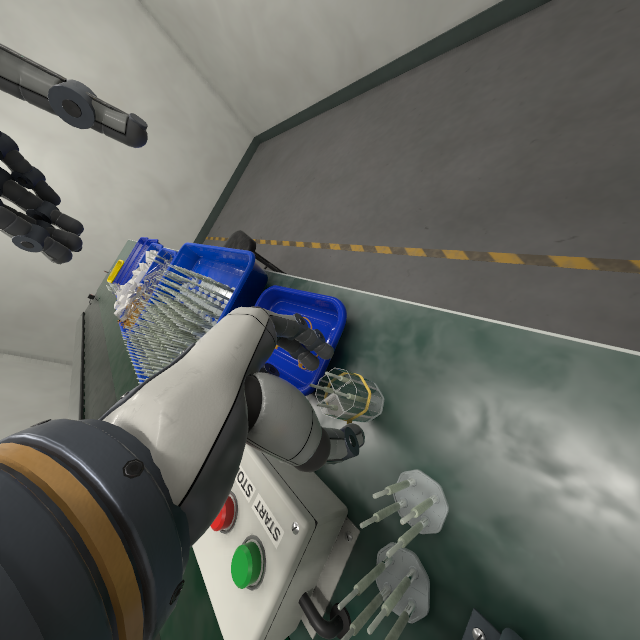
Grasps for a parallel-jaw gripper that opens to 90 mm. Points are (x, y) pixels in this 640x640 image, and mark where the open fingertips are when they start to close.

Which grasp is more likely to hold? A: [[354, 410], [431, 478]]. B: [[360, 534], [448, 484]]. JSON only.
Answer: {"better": "B", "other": "misses"}

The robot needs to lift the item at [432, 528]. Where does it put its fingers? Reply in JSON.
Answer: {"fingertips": [[378, 469], [428, 562]]}

